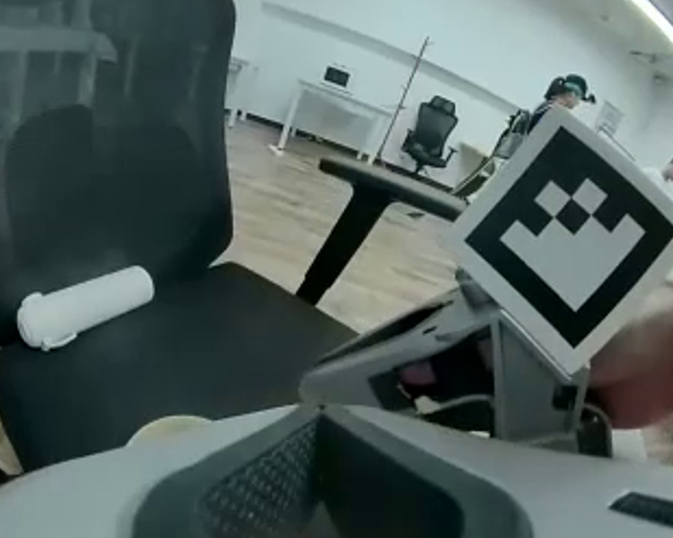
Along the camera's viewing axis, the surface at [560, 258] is 10 cm out.
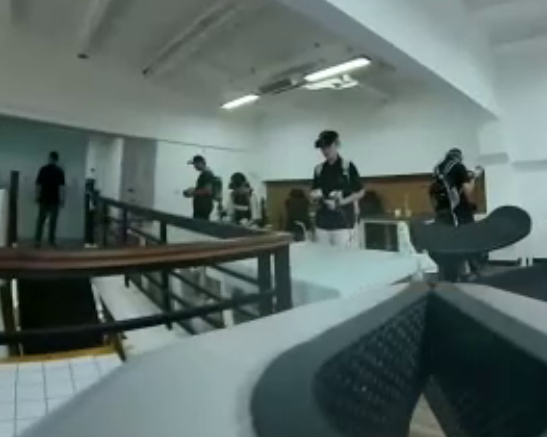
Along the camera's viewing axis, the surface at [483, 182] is 366 cm out.
